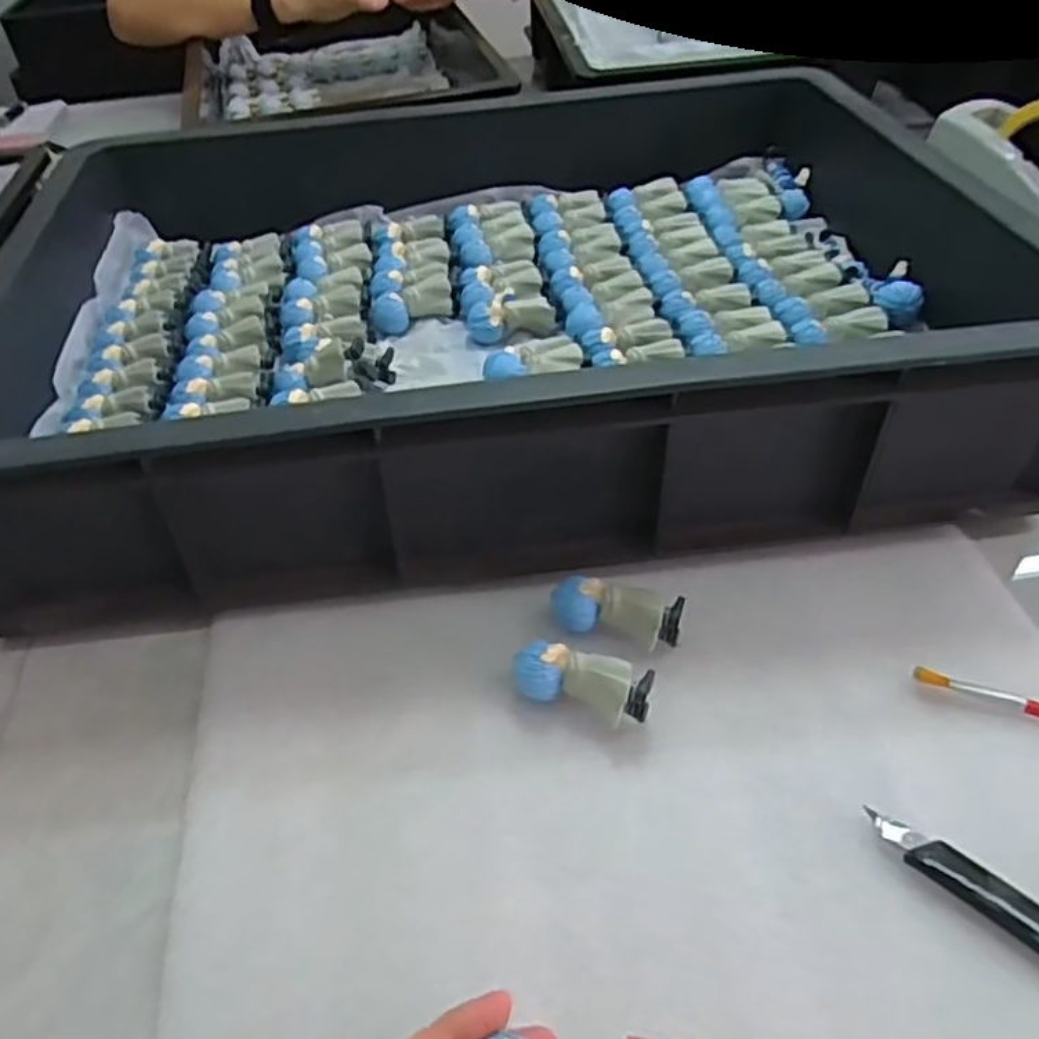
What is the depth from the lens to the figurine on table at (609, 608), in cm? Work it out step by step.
Edge pixels: (550, 599), (680, 627)
Real span parallel to the image plane ≈ 6.5 cm
Span in the image = √((680 - 550)² + (627 - 599)²) = 133 px
Focal length ≈ 820 px
Distance from the camera = focal length × real span / span in the image = 820 × 6.5 / 133 = 40.1 cm
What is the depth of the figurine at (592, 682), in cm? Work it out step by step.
Edge pixels: (513, 662), (649, 701)
Real span parallel to the image plane ≈ 6.4 cm
Span in the image = √((649 - 513)² + (701 - 662)²) = 141 px
Distance from the camera = focal length × real span / span in the image = 820 × 6.4 / 141 = 37.2 cm
